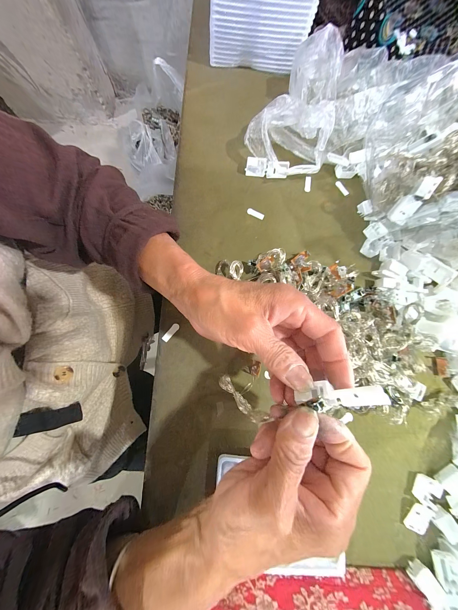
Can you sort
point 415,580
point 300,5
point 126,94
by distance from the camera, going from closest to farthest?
point 415,580, point 300,5, point 126,94

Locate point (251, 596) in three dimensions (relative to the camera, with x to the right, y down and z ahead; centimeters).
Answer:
(2.1, 27.3, 19.2)

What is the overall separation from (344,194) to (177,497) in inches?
16.21

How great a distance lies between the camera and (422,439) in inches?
9.15

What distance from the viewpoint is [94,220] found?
206mm

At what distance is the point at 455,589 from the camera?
19.6 cm

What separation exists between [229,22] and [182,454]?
0.522 metres

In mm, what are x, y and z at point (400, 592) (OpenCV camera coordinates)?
(167, 281, 201)

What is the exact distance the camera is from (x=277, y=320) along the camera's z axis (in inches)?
6.15

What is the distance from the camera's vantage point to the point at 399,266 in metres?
0.250

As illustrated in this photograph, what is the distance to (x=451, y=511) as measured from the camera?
0.212 meters

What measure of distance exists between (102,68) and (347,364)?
1508 millimetres

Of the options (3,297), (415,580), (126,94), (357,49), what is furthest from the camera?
(126,94)

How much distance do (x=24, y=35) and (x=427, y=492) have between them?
1.619 meters

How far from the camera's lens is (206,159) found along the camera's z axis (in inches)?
10.89

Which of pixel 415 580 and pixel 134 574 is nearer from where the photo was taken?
pixel 134 574

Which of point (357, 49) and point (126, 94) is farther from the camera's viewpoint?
point (126, 94)

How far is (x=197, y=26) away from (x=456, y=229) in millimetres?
455

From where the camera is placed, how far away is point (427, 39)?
32.8 cm

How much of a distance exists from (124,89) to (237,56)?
1.179 metres

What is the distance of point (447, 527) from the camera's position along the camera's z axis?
0.211 metres

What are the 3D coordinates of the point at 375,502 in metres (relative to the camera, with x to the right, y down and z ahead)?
(0.155, 0.209, 0.218)

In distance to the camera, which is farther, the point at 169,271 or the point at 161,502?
the point at 161,502
